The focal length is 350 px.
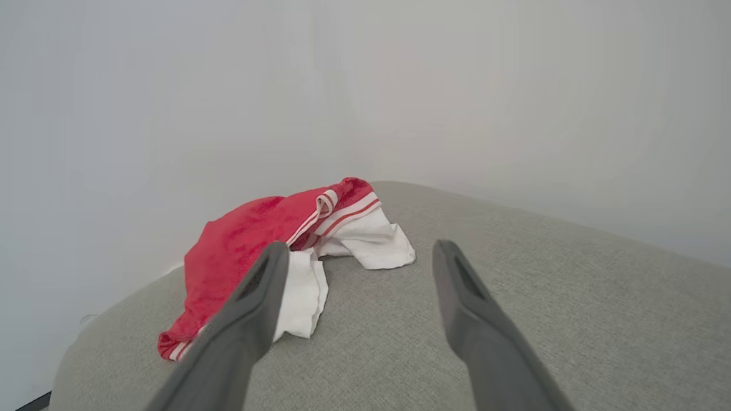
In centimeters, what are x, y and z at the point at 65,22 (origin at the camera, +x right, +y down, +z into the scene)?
(-54.4, -33.1, 58.3)

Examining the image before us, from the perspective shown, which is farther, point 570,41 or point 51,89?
point 51,89

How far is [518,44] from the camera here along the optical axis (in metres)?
0.467

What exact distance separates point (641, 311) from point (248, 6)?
0.836 metres

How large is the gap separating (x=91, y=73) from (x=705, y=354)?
92.2cm

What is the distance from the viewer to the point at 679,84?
1.210 feet

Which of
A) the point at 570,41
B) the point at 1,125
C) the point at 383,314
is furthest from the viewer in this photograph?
the point at 1,125

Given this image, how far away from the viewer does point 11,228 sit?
649mm

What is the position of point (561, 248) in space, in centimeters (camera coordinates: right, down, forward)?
(19.5, 4.2, 36.1)

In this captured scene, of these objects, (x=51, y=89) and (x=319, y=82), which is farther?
(x=319, y=82)

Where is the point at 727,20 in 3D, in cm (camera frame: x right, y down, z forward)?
(34.2, -17.4, 32.0)

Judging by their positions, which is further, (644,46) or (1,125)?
(1,125)

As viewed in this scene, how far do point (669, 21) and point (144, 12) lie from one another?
32.18 inches

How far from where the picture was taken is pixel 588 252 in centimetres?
34.8

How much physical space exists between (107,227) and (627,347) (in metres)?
0.902

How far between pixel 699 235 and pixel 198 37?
88.6 centimetres

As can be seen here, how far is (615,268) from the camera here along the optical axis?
32.3cm

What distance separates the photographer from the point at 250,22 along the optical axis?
2.464 feet

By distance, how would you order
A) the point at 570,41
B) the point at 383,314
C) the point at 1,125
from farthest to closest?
the point at 1,125 > the point at 570,41 > the point at 383,314

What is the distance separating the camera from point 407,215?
18.17 inches

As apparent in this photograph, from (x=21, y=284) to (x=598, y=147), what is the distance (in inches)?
42.09

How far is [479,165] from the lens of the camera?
0.599 meters

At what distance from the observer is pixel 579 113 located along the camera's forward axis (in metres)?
0.453
